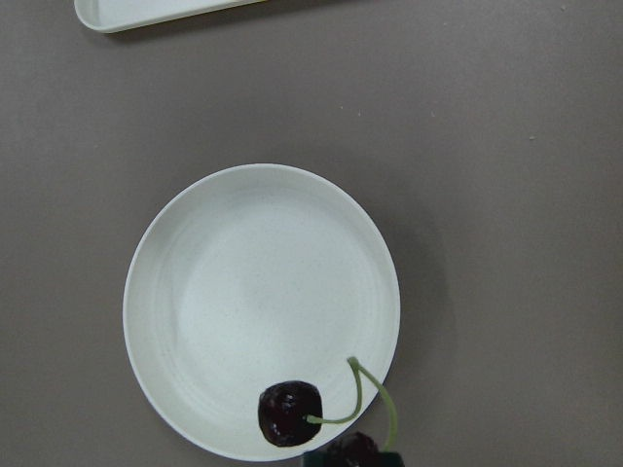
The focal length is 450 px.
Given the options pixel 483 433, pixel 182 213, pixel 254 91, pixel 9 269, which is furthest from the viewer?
pixel 9 269

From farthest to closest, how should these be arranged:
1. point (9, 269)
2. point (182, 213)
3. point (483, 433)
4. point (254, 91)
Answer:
point (9, 269), point (254, 91), point (182, 213), point (483, 433)

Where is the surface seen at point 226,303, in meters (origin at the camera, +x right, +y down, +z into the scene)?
(-0.064, 0.053, 0.336)

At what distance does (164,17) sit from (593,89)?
0.333 metres

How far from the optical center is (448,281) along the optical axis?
306 mm

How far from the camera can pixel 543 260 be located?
29.5 cm

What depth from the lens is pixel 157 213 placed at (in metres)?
0.364

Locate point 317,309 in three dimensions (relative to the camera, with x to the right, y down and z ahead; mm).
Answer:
(4, 55, 319)

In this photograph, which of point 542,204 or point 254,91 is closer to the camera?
point 542,204

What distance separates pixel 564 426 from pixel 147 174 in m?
0.350

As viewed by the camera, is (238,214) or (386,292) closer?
(386,292)

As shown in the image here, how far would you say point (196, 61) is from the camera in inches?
14.69

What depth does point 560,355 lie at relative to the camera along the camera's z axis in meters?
0.286

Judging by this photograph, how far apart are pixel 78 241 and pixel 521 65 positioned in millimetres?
369

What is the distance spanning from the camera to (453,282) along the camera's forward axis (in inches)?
12.02

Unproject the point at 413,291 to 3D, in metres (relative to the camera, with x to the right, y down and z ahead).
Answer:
(0.069, 0.041, 0.310)

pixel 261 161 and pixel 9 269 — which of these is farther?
pixel 9 269

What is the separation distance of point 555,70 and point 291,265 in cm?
22.7

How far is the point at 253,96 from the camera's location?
357 mm

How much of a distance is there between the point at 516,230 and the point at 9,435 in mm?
428

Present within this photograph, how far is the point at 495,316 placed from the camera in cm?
29.7

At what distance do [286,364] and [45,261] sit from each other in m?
0.229

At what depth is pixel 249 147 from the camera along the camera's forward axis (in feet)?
1.156
